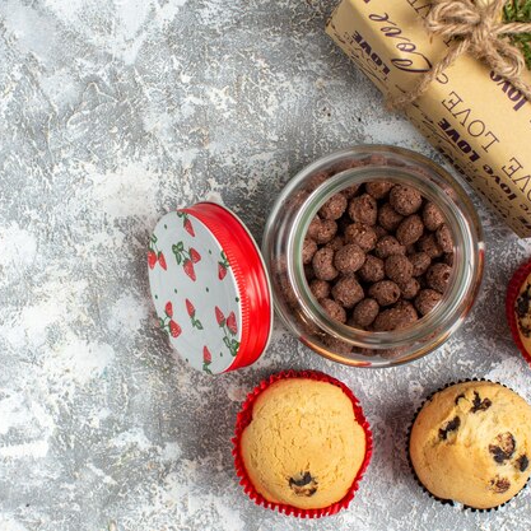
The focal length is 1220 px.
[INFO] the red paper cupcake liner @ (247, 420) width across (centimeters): 6.2
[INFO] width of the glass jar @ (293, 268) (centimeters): 9.3
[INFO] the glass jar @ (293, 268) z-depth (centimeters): 51.4
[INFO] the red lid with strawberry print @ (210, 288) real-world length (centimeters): 7.1
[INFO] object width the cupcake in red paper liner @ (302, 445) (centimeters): 6.3
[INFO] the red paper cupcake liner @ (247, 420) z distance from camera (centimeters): 53.8
